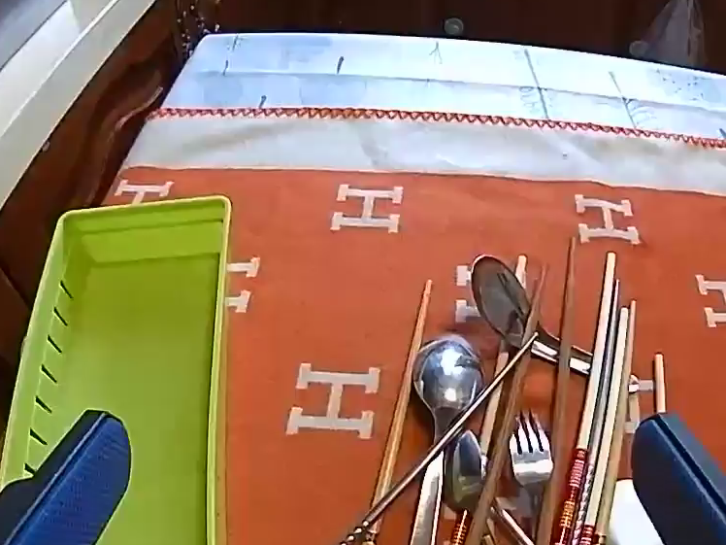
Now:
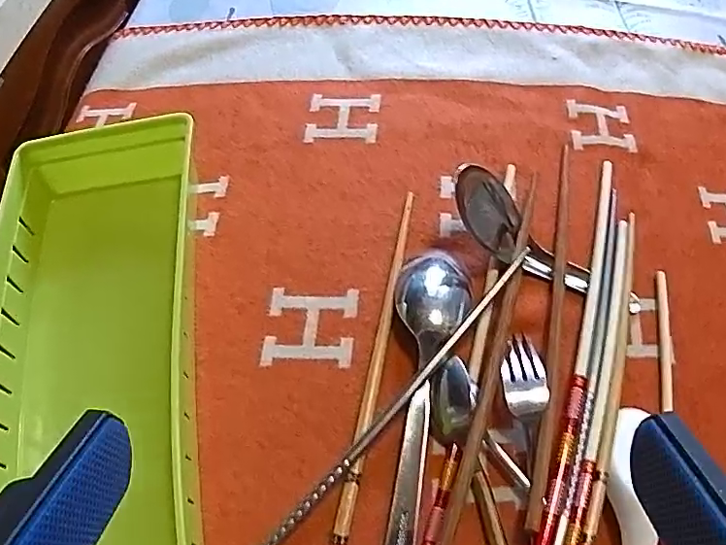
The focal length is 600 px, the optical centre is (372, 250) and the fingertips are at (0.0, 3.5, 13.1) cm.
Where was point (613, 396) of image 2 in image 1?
[612, 467]
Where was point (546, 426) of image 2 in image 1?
[550, 495]
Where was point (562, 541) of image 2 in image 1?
out of view
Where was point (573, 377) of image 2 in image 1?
[575, 450]
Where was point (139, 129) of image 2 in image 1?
[177, 209]
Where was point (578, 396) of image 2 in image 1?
[580, 468]
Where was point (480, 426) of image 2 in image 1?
[489, 494]
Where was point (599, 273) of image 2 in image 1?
[601, 356]
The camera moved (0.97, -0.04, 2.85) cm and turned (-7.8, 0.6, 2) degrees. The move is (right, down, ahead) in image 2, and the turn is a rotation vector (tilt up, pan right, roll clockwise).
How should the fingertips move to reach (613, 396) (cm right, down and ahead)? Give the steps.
Match in image 1: (612, 467)
Lens distortion: too large to triangulate
Depth: about 27.0 cm
Right of the camera: about 11.7 cm
Down from the camera: about 7.1 cm
From the fingertips = (right, down, depth) - fingertips = (11.7, 7.1, 27.0) - (0.0, 3.5, 13.1) = (11.7, 3.6, 13.9) cm
If I closed now, would that point be between the fingertips? no
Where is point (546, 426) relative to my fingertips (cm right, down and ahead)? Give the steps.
Match in image 1: (550, 495)
Lens distortion: too large to triangulate
Depth: about 26.1 cm
Right of the camera: about 8.1 cm
Down from the camera: about 8.2 cm
From the fingertips = (right, down, depth) - fingertips = (8.1, 8.2, 26.1) - (0.0, 3.5, 13.1) = (8.1, 4.7, 13.0) cm
If I closed now, would that point be between the fingertips? no
